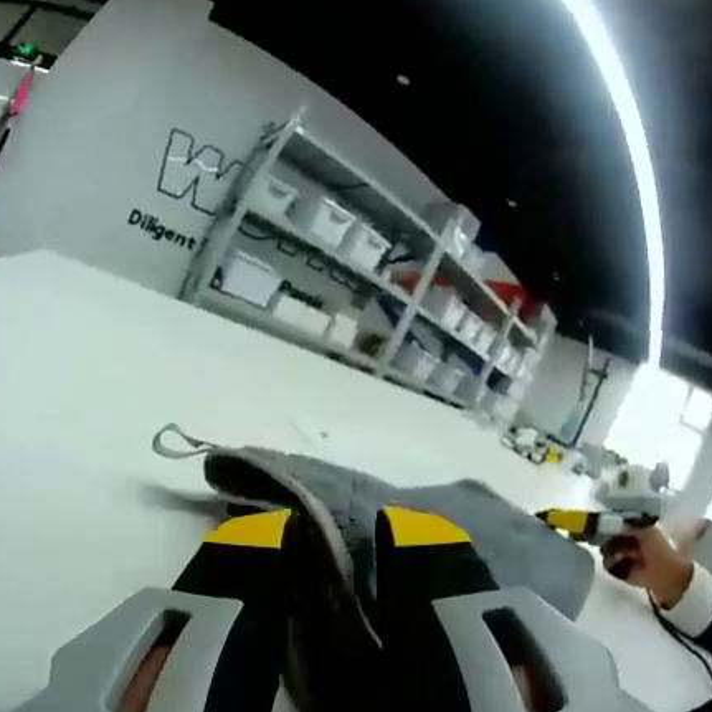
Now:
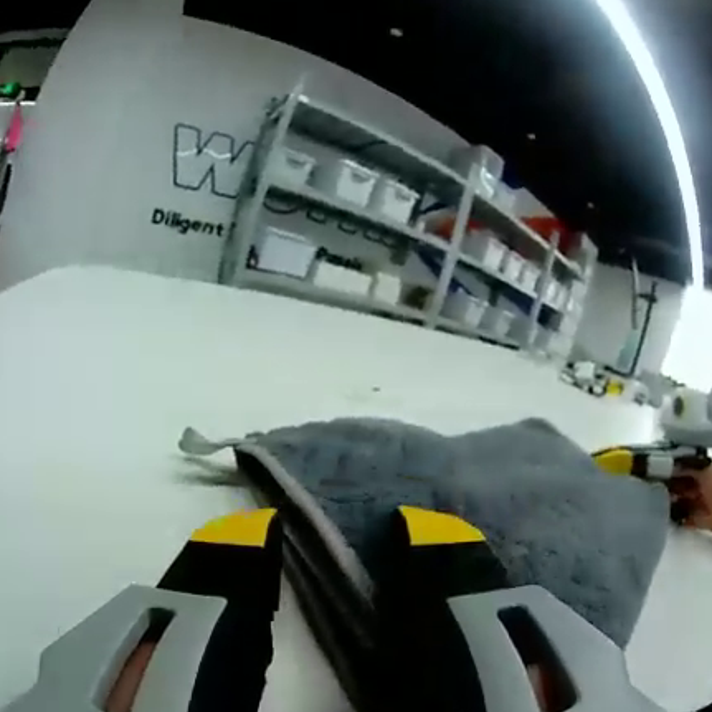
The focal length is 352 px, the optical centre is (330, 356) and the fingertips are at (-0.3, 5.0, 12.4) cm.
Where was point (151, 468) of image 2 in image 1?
[118, 482]
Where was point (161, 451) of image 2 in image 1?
[127, 467]
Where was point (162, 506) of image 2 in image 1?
[129, 521]
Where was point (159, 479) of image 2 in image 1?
[126, 491]
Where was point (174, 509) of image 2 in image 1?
[140, 526]
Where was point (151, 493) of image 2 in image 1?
[119, 507]
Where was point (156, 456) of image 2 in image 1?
[122, 471]
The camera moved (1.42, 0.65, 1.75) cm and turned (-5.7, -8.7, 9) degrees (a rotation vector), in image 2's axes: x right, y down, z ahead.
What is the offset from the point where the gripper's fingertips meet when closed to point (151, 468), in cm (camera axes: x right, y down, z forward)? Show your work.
In image 1: (118, 482)
Lens distortion: too large to triangulate
Depth by eye ≈ 16.5 cm
Right of the camera ≈ -9.6 cm
Down from the camera ≈ 6.0 cm
Offset = (right, down, depth) - fingertips = (-9.6, 6.0, 16.5) - (-0.3, 5.0, 12.4) = (-9.3, 1.0, 4.1) cm
Would closing now pinch that exact spot? no
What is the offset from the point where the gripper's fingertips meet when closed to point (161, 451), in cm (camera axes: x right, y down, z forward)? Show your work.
In image 1: (127, 467)
Lens distortion: too large to triangulate
Depth by eye ≈ 18.2 cm
Right of the camera ≈ -9.8 cm
Down from the camera ≈ 5.5 cm
Offset = (right, down, depth) - fingertips = (-9.8, 5.5, 18.2) - (-0.3, 5.0, 12.4) = (-9.5, 0.5, 5.8) cm
Would closing now pinch that exact spot? no
